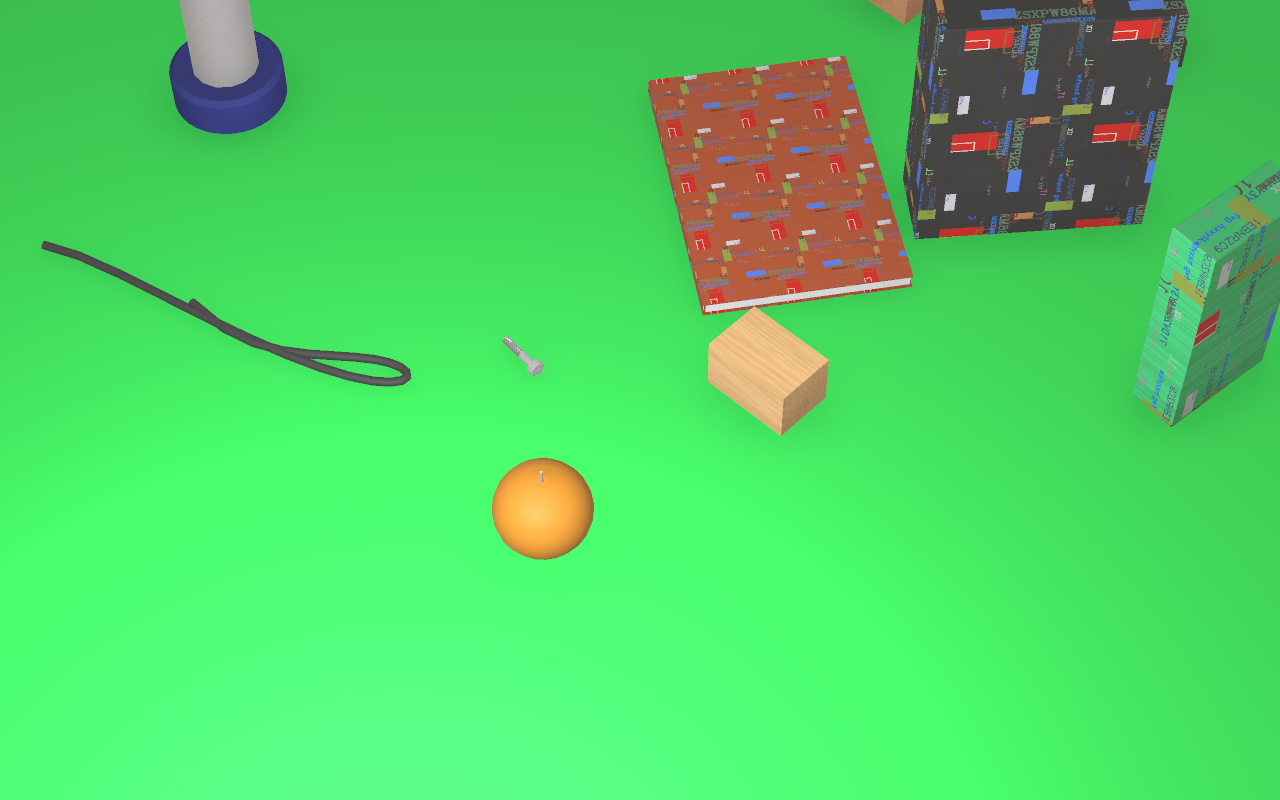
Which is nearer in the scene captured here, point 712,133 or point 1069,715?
point 1069,715

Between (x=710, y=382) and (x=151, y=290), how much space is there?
40.1 cm

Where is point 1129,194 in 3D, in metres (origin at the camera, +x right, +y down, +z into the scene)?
(0.348, -0.146, 1.855)

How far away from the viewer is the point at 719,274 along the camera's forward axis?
184.1 centimetres

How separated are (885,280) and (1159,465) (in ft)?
0.77

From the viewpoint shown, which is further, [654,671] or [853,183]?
[853,183]

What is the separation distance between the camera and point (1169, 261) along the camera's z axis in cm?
167.3

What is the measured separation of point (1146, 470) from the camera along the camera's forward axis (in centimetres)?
175.1

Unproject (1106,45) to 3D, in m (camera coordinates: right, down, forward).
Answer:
(0.309, -0.235, 1.732)

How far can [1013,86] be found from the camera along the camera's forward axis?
1.76 metres

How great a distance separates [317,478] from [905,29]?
23.42 inches

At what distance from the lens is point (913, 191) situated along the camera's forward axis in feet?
6.12

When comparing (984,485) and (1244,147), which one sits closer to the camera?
(984,485)

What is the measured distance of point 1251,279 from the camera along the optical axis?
5.560ft

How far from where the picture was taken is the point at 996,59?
173.4 centimetres

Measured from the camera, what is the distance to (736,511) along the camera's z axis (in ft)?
5.68

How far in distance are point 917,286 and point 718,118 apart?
0.675 ft
